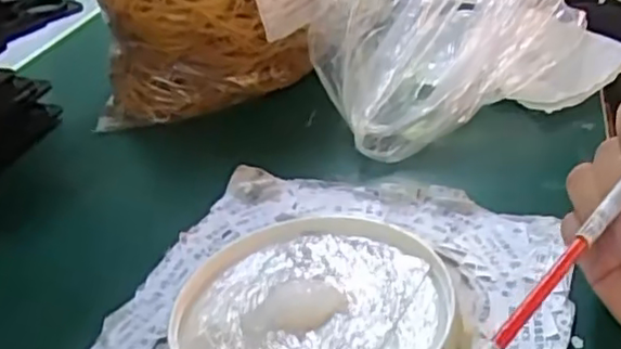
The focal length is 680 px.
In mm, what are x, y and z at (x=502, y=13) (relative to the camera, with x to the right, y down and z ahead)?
(127, -106, 439)

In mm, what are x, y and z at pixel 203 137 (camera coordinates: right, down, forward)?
(-72, -25, 490)

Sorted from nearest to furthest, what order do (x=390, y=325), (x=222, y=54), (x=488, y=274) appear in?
(x=390, y=325) → (x=488, y=274) → (x=222, y=54)

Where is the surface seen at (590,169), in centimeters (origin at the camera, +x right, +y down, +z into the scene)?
(11.4, -0.2, 26.4)

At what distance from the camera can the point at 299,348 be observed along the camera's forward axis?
280 millimetres

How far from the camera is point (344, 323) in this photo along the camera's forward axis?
287 millimetres

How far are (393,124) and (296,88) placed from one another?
0.108 metres

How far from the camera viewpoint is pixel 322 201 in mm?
380

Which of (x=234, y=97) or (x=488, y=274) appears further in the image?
(x=234, y=97)

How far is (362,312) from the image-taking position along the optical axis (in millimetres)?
294

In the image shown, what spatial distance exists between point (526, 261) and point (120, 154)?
0.279 m

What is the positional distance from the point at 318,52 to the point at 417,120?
3.38 inches

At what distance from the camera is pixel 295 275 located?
317 mm

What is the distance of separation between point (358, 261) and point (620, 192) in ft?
0.439

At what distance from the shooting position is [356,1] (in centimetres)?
46.7

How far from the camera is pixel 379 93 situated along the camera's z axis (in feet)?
1.360

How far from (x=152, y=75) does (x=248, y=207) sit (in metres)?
0.143

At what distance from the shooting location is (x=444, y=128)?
0.415 metres

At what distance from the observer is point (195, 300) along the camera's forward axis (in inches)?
12.16

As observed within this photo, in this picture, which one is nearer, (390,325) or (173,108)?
(390,325)

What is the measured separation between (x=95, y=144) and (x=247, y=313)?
0.706 feet

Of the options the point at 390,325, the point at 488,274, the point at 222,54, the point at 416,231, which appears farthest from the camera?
the point at 222,54

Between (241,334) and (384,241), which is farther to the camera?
(384,241)
